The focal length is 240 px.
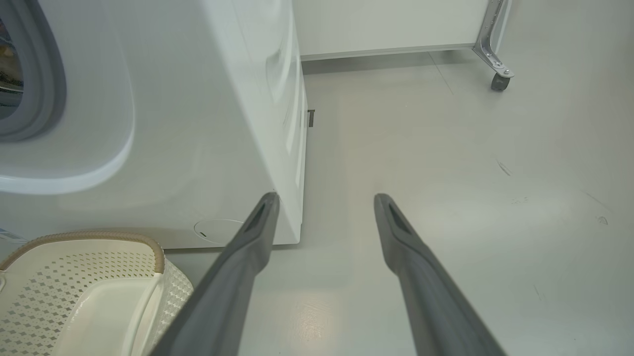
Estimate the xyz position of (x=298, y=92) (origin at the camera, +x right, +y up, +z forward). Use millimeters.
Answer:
(-33, 181, 513)

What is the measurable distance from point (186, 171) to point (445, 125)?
0.603m

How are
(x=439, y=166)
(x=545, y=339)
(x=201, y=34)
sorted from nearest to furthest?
1. (x=201, y=34)
2. (x=545, y=339)
3. (x=439, y=166)

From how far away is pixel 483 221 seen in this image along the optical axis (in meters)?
0.445

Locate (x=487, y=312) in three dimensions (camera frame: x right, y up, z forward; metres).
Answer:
(0.259, -0.202, 0.354)

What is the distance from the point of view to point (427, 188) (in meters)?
0.503

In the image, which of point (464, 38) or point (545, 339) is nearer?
point (545, 339)

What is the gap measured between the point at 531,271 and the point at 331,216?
0.344 meters

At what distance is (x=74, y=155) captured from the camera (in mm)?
270

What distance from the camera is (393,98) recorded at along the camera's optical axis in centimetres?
70.9

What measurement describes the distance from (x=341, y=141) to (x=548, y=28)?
3.473 ft

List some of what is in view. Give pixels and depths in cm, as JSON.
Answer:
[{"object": "caster", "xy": [499, 82], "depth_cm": 67.6}]

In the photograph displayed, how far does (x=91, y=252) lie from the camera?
1.221 ft

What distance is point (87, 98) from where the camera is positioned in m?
0.213

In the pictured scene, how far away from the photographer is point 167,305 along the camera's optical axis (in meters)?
0.313

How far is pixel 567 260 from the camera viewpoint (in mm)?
385

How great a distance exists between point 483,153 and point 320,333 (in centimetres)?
51.1

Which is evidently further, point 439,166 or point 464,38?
point 464,38
